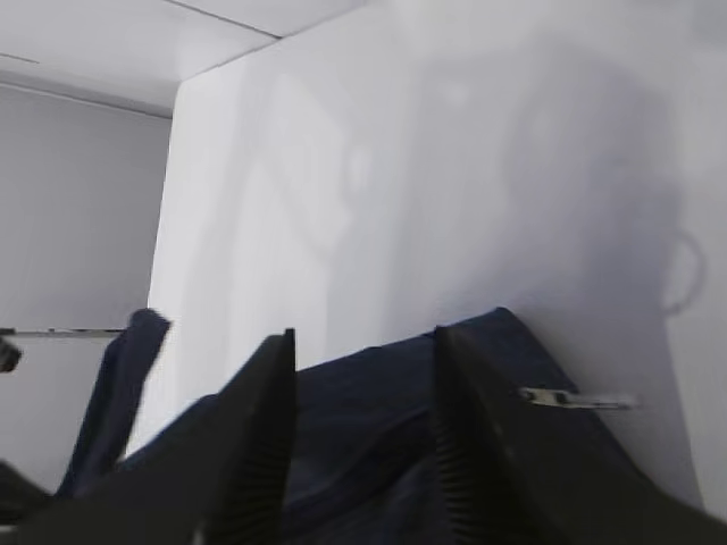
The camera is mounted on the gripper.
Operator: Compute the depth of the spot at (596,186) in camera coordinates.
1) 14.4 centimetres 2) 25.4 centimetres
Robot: 2) 25.4 centimetres
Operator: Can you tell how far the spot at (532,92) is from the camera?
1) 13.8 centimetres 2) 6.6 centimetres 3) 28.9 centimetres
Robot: 3) 28.9 centimetres
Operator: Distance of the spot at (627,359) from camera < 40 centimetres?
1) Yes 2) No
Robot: 1) Yes
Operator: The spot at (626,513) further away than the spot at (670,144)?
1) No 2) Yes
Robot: 1) No
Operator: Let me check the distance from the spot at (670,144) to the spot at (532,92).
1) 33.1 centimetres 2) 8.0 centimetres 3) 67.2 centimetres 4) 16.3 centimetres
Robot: 2) 8.0 centimetres
